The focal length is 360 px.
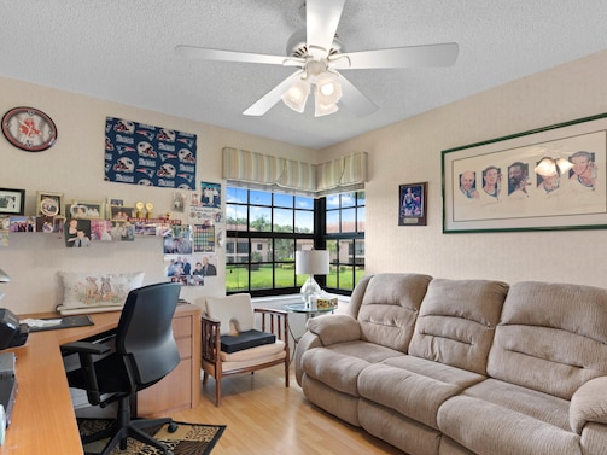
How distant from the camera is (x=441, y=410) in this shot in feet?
6.31

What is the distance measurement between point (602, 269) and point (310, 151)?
314cm

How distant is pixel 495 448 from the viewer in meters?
1.66

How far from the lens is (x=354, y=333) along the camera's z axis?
314 centimetres

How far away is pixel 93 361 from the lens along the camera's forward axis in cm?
204

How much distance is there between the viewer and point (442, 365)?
251 cm

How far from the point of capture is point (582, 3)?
6.05 feet

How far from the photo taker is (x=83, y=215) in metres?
2.98

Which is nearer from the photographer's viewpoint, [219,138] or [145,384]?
[145,384]

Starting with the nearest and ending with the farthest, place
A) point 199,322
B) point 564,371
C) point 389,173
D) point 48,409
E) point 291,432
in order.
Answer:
point 48,409, point 564,371, point 291,432, point 199,322, point 389,173

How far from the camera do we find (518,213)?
8.85 feet

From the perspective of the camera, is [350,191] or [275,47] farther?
[350,191]

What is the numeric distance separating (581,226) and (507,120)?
95 cm

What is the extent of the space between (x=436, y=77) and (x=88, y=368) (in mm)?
2914

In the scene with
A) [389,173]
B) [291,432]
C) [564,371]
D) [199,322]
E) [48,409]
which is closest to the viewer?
[48,409]

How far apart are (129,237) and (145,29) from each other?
1.67 metres

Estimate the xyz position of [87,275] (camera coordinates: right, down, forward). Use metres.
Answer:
(-1.71, 0.39, 2.93)

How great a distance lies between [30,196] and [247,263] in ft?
6.65

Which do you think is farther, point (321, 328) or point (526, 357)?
point (321, 328)

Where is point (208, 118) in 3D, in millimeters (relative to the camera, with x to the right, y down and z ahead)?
(-913, -1042, 3538)

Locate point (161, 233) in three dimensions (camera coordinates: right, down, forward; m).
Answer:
(-1.28, 0.06, 3.30)

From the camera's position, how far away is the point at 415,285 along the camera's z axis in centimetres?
303

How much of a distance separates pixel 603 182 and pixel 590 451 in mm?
1621
